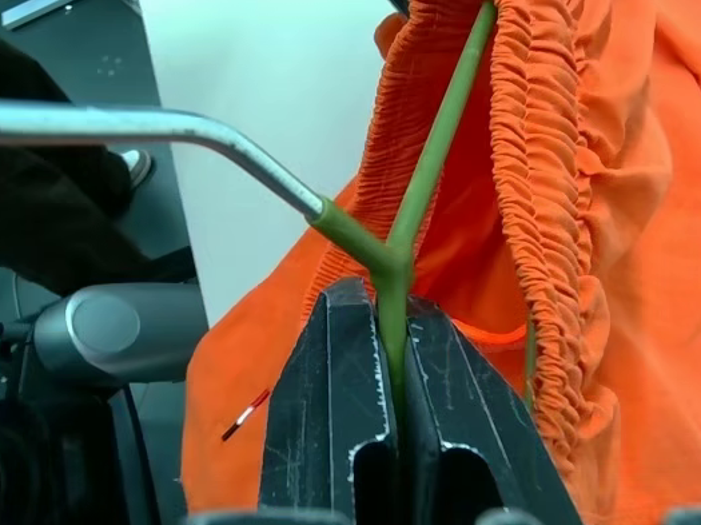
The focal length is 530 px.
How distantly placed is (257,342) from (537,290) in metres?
0.181

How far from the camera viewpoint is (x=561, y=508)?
2.21 inches

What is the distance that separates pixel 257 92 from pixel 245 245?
10.8 centimetres

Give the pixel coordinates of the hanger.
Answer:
(417, 201)

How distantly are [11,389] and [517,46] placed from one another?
0.480 m

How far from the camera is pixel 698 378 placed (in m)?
0.200

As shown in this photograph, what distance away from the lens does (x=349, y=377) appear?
0.066 metres

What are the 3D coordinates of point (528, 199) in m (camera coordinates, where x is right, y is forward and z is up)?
(0.034, 0.103, 0.012)

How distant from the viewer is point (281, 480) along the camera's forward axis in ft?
0.187

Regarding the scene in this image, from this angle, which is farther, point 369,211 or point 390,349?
point 369,211

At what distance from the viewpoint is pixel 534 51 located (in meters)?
0.108

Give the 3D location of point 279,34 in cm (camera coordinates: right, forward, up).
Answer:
(-4.7, 35.1, 15.3)

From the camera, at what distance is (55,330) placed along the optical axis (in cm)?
44.5

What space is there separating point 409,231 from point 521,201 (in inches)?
1.21

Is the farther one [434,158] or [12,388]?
[12,388]

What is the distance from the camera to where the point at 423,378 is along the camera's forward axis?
6.6cm

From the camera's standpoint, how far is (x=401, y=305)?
7.8 centimetres

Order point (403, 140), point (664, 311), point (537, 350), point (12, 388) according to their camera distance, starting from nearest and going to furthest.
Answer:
point (537, 350), point (403, 140), point (664, 311), point (12, 388)
